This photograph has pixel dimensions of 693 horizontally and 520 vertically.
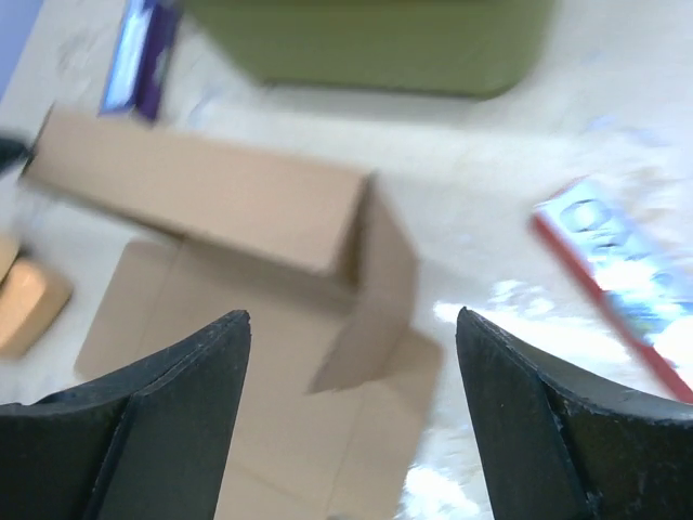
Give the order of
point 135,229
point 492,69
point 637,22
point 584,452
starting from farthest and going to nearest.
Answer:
point 135,229
point 637,22
point 492,69
point 584,452

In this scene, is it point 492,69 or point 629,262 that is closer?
point 629,262

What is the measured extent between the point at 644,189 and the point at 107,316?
55.0 cm

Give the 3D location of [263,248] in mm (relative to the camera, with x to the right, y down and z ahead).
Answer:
(-49, -10, 231)

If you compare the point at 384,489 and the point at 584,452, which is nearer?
the point at 584,452

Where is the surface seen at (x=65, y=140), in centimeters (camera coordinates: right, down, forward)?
(-20.6, -9.0, 29.9)

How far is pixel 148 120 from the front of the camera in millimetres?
507

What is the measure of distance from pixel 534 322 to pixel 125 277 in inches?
16.94

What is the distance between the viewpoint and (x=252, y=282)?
436 mm

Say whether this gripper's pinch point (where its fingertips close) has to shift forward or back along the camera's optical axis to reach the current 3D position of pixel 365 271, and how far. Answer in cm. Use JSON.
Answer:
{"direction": "forward", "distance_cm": 9.1}

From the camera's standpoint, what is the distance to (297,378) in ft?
1.315

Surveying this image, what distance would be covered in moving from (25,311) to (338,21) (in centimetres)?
44.2

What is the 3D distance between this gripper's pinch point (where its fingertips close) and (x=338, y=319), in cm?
25.7

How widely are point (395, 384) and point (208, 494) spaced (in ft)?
0.925

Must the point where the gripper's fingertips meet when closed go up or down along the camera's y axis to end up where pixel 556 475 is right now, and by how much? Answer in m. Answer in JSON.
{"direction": "down", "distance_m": 0.019}

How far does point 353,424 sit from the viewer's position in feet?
1.241

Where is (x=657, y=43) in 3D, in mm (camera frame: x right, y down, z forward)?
(277, -204, 386)

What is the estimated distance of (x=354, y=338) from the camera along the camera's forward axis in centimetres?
26.3

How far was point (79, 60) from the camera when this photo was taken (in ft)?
1.919

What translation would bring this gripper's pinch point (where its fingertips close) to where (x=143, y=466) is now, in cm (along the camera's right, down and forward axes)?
(-3.7, 1.8, -7.4)

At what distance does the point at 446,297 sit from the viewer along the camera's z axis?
0.383 metres

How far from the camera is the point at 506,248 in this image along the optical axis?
379 mm

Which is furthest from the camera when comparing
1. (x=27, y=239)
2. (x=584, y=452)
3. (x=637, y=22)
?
(x=27, y=239)

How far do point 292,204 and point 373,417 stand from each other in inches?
8.82

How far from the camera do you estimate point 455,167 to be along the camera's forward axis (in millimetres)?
409

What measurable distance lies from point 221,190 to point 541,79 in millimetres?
330
